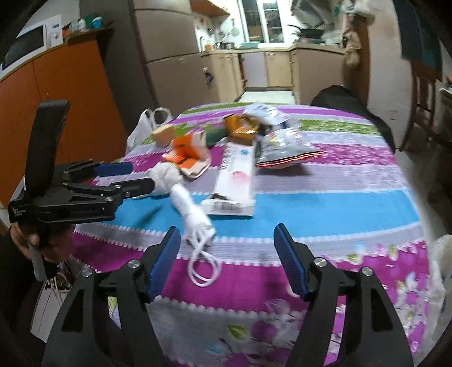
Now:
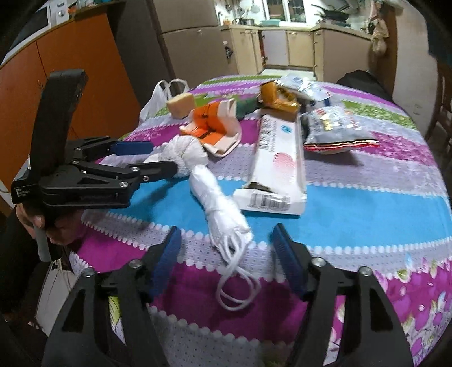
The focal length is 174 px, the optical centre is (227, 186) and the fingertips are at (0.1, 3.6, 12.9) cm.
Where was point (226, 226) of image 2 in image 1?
[194, 224]
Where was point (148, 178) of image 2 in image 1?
[129, 194]
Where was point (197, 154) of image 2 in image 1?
[175, 177]
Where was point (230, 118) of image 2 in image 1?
[201, 147]
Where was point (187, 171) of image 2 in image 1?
[168, 190]
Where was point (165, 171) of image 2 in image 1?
[144, 187]
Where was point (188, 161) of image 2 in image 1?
[168, 183]
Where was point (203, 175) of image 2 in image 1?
[179, 190]
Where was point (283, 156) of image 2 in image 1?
[239, 174]
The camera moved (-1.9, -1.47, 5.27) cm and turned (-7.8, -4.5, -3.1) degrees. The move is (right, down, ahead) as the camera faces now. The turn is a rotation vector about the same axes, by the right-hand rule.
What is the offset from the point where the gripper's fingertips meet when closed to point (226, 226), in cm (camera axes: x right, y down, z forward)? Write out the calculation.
Same point in image 1: (194, 224)
Lens distortion: small
Corrected for the turn = (194, 224) rotated by (7.8, 4.5, 3.1) degrees = (207, 198)
Disparity in y = 198 - 226 = -28 px
Pixels from centre = 198 - 186 = 12 px
Depth = (focal length × move down - pixels from centre × move ahead) / disparity = (174 × (-1.47) - 12 × 5.27) / (-28) = (-255.78 - 63.24) / (-28) = -319.02 / (-28) = 11.4 cm
Right of the camera = (x - centre x) × depth / focal length = (226 - 227) × 11.4 / 174 = -0.1 cm
Down from the camera = (y - centre y) × depth / focal length = (226 - 186) × 11.4 / 174 = 2.6 cm
From the fingertips = (right, down, depth) - fingertips = (-0.1, 2.6, 11.4) - (0.1, 3.6, 12.9) = (-0.2, -1.0, -1.5) cm
Between the fingers? maybe
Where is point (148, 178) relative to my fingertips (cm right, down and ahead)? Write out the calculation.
Same point in image 1: (129, 194)
Lens distortion: too large to triangulate
Depth by eye ≈ 14.8 cm
Right of the camera ≈ -7.3 cm
Down from the camera ≈ -0.7 cm
From the fingertips = (right, down, depth) - fingertips = (-7.3, -0.7, 14.8) - (0.1, 3.6, 12.9) = (-7.4, -4.3, 1.9) cm
Between the fingers? no
